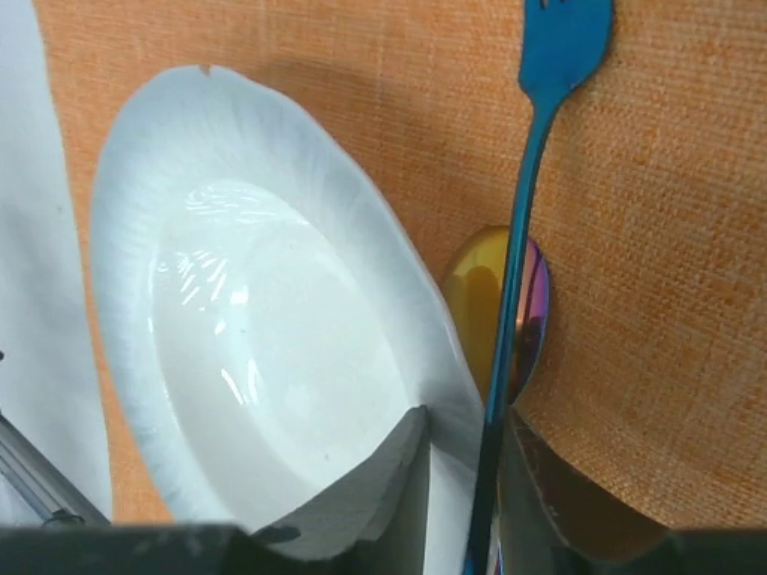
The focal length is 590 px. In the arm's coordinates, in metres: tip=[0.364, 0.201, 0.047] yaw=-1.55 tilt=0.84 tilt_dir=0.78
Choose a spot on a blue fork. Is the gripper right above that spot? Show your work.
Blue fork: pixel (564, 30)
Going straight down, the gripper lands at: (464, 421)
Offset right in the image ≈ 0.015 m
Offset up in the image ≈ 0.091 m
Image right, in the arm's axes = (cos(yaw), sin(yaw)) = (cos(-1.55), sin(-1.55)) = (0.021, -1.000)
Image up, in the arm's axes = (-sin(yaw), cos(yaw)) = (1.000, 0.021)
Move = offset right · image right + offset up · image up = 0.015 · (0.021, -1.000) + 0.091 · (1.000, 0.021) = (0.091, -0.013) m
Goal = tip + move = (0.364, 0.201) + (0.091, -0.013) = (0.455, 0.188) m
Distance to move = √(0.091² + (-0.013)²) = 0.092 m
Lined up (within 0.02 m)? 0.092 ≥ 0.02, so no
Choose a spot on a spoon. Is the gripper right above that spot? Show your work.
Spoon: pixel (474, 287)
Going straight down, the gripper lands at: (464, 421)
Offset right in the image ≈ -0.009 m
Offset up in the image ≈ 0.030 m
Image right, in the arm's axes = (cos(yaw), sin(yaw)) = (cos(-1.55), sin(-1.55)) = (0.021, -1.000)
Image up, in the arm's axes = (-sin(yaw), cos(yaw)) = (1.000, 0.021)
Move = offset right · image right + offset up · image up = -0.009 · (0.021, -1.000) + 0.030 · (1.000, 0.021) = (0.030, 0.010) m
Goal = tip + move = (0.364, 0.201) + (0.030, 0.010) = (0.394, 0.211) m
Distance to move = √(0.030² + 0.010²) = 0.032 m
Lined up (within 0.02 m)? 0.032 ≥ 0.02, so no
